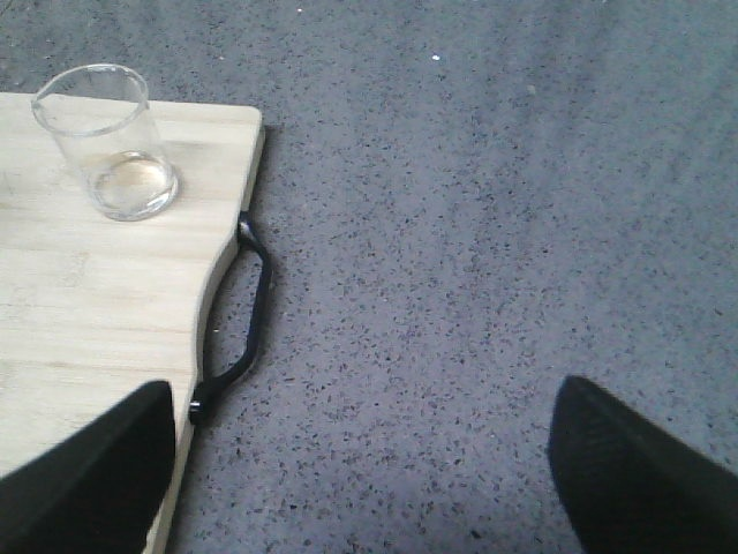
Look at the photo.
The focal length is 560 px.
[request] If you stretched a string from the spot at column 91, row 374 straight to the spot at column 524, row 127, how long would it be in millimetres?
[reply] 284 mm
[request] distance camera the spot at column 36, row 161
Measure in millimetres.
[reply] 309 mm
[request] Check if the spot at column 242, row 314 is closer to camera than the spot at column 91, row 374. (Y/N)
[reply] N
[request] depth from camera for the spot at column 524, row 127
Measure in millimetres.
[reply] 366 mm
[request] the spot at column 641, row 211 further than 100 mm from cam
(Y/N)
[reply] Y
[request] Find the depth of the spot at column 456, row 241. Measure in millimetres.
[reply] 308 mm
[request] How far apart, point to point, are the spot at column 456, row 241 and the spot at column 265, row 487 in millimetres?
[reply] 157 mm
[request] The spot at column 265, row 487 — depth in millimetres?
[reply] 229 mm
